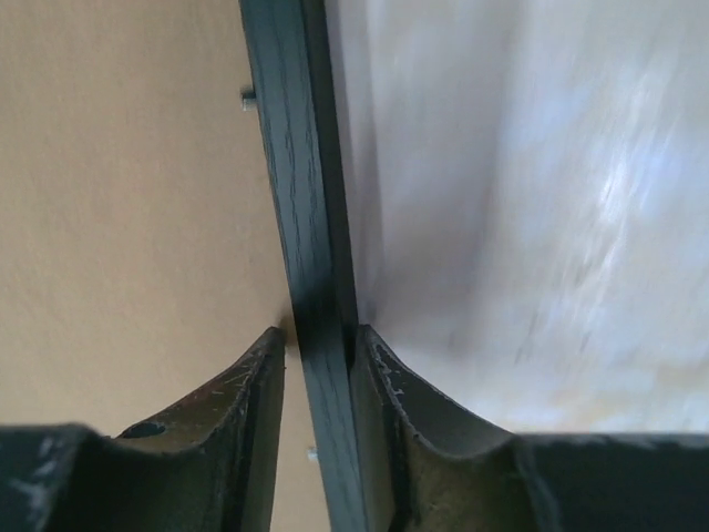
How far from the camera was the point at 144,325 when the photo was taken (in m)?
0.180

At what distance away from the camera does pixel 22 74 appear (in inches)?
5.73

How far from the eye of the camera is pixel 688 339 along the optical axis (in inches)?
4.98

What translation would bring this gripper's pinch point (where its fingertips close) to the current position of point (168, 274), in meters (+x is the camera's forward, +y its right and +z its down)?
(0.016, -0.054, -0.019)

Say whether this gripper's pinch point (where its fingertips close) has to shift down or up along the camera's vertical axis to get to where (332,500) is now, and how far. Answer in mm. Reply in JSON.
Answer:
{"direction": "down", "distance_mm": 65}

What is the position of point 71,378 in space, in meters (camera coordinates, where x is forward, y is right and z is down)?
(0.208, -0.128, 0.051)

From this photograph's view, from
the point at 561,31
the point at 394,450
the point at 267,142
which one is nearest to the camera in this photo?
the point at 394,450

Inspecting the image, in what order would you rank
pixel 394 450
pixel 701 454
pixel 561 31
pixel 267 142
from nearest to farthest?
pixel 701 454
pixel 394 450
pixel 561 31
pixel 267 142

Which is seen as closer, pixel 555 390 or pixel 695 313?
pixel 695 313

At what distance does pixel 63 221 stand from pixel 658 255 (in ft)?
0.612

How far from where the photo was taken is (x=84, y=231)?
0.167 meters

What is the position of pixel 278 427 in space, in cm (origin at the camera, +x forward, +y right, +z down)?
(12.4, -2.0, 4.2)

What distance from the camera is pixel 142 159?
0.147 metres

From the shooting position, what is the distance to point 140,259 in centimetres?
16.6

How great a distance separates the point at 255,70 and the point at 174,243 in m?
0.068

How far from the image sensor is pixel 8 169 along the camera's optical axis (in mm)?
164

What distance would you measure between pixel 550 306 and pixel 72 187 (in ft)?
0.517

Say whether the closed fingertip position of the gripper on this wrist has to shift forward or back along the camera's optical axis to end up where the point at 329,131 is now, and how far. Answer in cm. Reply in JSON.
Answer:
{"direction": "back", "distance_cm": 2.4}

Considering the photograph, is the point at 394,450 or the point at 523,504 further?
the point at 394,450

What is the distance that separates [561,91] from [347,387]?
0.330ft

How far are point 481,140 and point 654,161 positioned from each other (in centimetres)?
3.8

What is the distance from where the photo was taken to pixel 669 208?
114 millimetres

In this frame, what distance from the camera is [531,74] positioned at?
0.110 meters

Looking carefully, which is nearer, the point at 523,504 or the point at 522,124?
the point at 523,504

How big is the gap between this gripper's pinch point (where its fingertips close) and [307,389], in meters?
0.022

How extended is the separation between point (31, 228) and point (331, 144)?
127 millimetres

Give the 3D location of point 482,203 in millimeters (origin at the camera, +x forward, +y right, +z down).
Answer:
(125, 33, -16)
